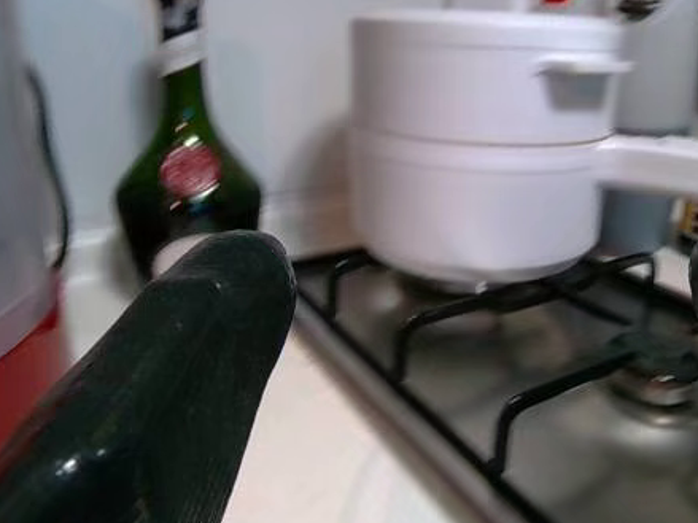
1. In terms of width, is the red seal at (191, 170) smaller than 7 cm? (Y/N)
Y
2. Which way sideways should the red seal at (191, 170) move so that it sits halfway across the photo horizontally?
right
